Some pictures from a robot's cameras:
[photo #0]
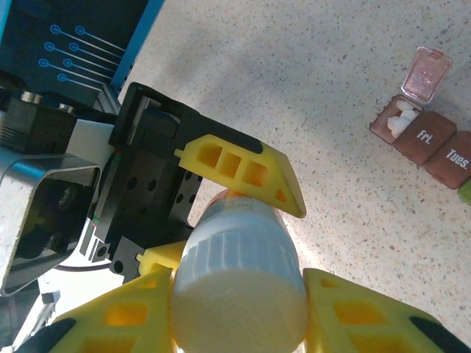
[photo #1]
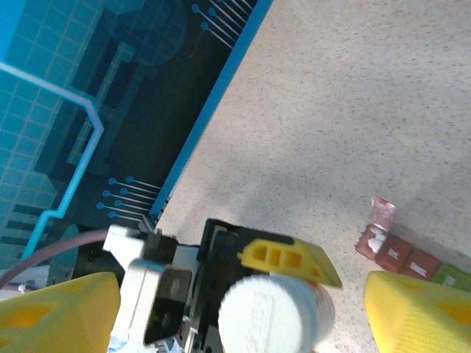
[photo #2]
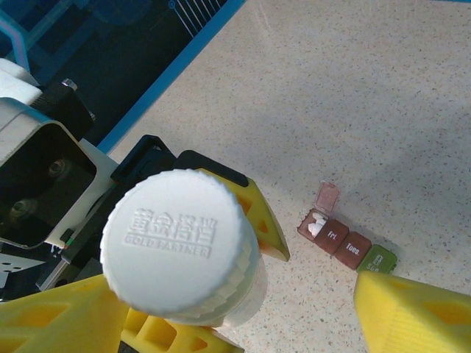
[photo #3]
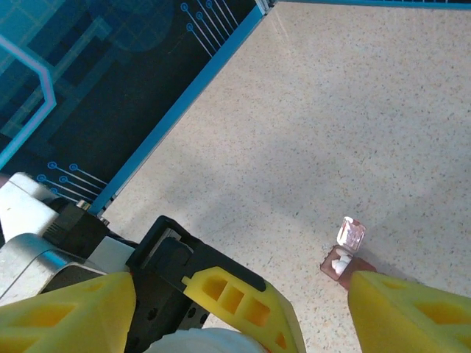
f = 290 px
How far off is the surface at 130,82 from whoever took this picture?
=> 65.7 cm
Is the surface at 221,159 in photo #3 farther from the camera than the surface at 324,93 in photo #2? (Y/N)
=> Y
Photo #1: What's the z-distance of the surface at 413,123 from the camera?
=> 37.4 cm
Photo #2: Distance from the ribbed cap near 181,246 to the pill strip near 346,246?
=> 30.4 cm
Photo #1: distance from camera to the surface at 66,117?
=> 61.6 cm
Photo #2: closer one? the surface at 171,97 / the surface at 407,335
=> the surface at 407,335
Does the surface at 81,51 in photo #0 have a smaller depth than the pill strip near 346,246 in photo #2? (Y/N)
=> N
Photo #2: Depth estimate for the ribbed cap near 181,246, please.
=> 7.6 cm
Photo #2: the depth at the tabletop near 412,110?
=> 40.2 cm
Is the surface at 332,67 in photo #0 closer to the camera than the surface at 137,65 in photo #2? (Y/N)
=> Y
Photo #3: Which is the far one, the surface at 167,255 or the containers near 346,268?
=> the containers near 346,268
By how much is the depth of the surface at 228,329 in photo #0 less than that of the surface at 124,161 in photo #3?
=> 66.6 cm
